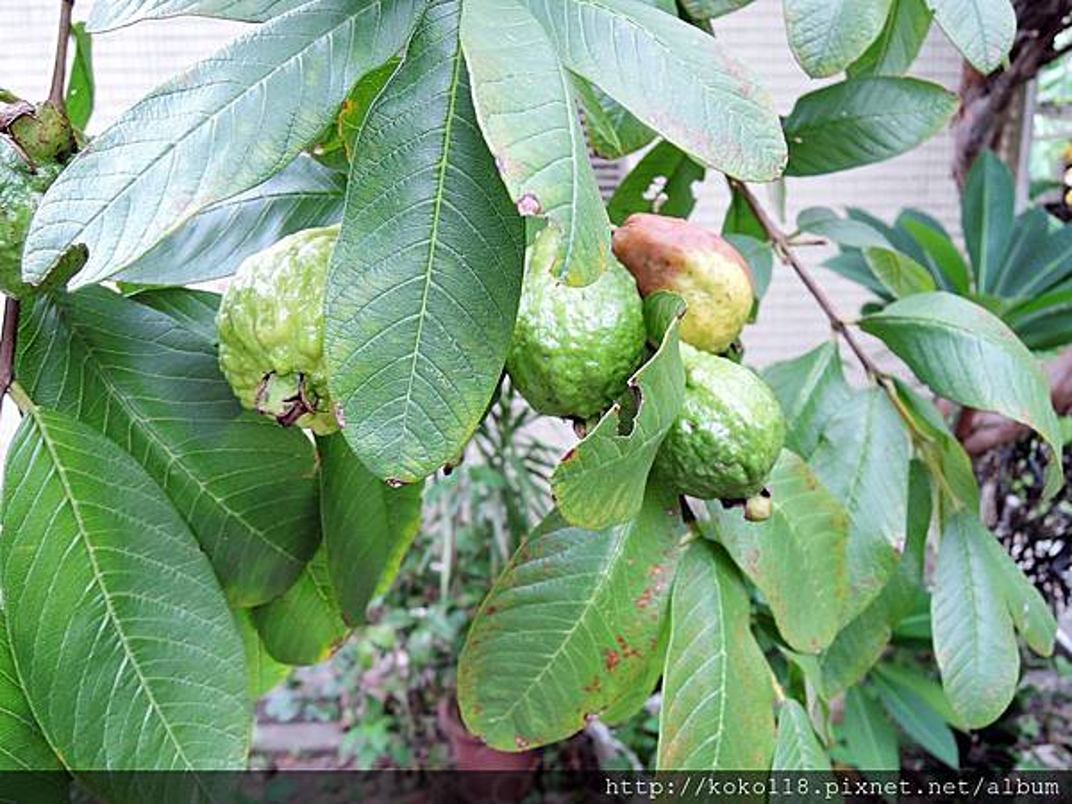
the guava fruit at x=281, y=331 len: 5.6 cm
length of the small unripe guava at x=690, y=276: 5.3 cm
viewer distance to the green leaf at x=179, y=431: 49.7 cm
